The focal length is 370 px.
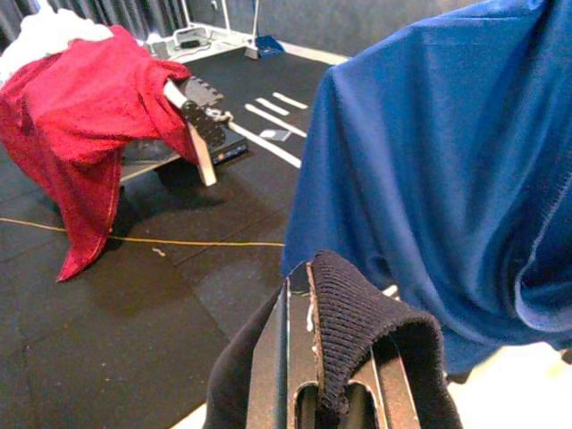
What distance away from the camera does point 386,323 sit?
6.7cm

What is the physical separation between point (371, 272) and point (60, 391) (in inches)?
35.02

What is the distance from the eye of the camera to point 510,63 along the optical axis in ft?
0.851

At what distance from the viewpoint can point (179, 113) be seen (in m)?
1.097

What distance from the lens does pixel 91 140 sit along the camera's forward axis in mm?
1021

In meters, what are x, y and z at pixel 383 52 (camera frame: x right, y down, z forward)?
(0.071, -0.117, 0.266)

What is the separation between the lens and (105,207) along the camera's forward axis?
1117 millimetres

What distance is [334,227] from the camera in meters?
0.359

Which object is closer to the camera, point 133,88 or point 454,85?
point 454,85

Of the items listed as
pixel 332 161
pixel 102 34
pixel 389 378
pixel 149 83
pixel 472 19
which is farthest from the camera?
pixel 102 34

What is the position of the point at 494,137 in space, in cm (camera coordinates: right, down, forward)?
(16.7, -6.0, 29.1)

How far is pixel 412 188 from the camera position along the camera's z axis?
1.092 ft

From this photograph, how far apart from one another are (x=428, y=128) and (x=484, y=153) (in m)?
0.054

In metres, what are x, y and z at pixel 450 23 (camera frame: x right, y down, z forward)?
(0.113, -0.130, 0.249)

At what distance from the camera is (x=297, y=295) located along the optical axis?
8.1 cm

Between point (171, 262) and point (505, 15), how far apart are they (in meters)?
1.109

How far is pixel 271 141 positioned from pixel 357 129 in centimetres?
139.7

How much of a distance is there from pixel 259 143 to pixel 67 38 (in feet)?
2.706

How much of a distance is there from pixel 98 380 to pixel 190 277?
13.95 inches

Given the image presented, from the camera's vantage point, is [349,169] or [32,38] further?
[32,38]

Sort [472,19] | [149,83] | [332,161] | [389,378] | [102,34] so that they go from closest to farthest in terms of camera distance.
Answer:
1. [389,378]
2. [472,19]
3. [332,161]
4. [149,83]
5. [102,34]

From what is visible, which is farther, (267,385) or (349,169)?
(349,169)

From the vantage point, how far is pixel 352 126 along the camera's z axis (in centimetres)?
29.1
